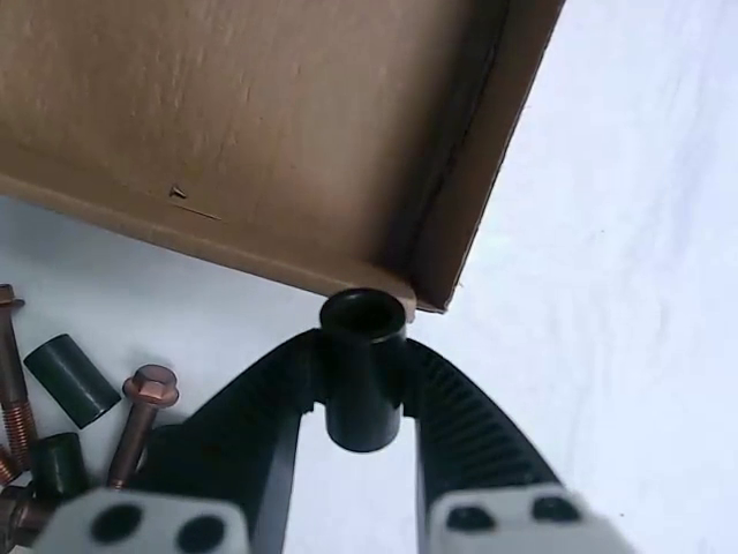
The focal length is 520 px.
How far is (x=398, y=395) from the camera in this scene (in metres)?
0.126

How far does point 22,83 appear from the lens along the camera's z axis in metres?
0.186

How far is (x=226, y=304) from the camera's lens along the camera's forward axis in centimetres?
19.7

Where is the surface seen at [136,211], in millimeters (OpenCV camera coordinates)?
(-68, -18, 147)

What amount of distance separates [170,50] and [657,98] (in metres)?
0.176

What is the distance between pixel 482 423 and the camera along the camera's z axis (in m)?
0.101

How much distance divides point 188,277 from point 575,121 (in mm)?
155

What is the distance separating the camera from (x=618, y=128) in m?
0.191

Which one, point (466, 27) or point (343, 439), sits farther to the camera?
point (466, 27)

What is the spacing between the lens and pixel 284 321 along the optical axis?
198 millimetres

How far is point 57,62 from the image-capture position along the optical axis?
0.185 metres

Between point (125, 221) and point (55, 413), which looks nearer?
point (125, 221)

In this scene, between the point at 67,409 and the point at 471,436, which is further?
the point at 67,409

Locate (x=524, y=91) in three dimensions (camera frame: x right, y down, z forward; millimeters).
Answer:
(39, -50, 140)

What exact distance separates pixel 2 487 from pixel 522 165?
232mm

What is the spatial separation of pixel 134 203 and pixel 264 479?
10.8 centimetres

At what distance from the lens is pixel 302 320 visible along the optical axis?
0.649ft
